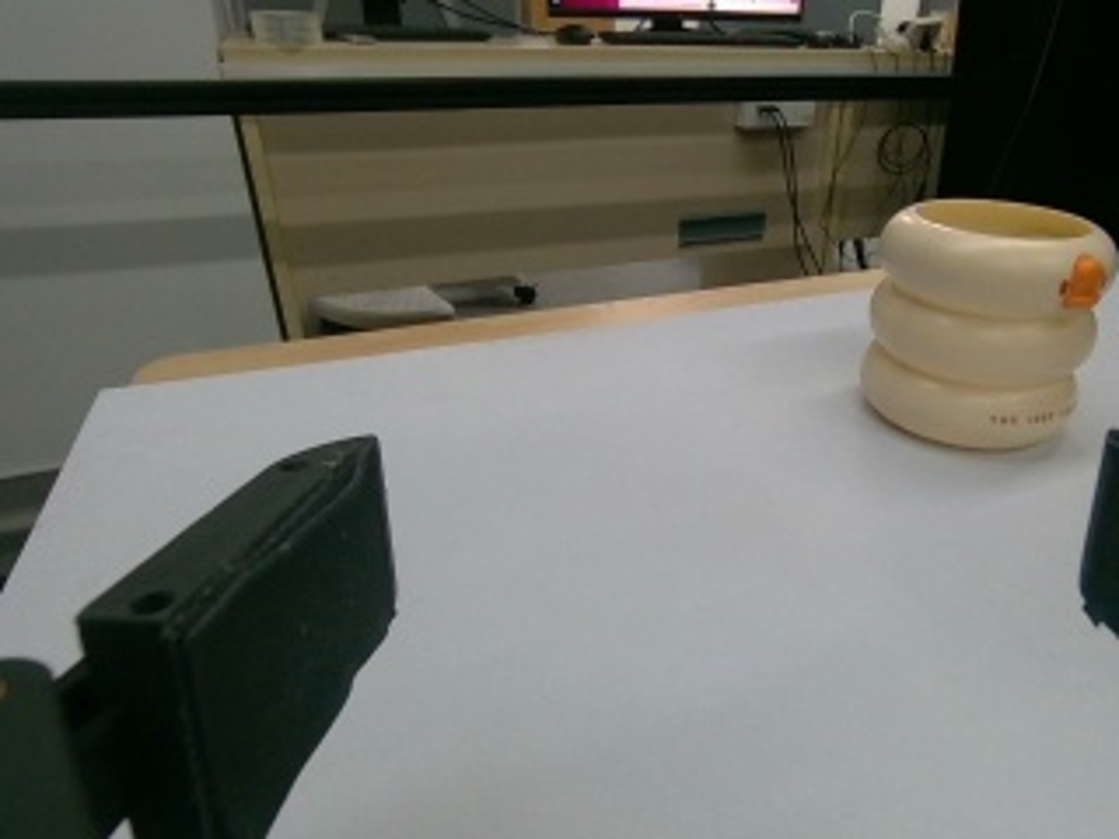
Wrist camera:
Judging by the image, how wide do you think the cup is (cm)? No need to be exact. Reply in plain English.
From the image, the width of the cup is estimated at 10 cm.
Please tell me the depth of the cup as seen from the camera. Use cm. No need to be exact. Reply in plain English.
In this image, the depth of the cup is roughly 33 cm.
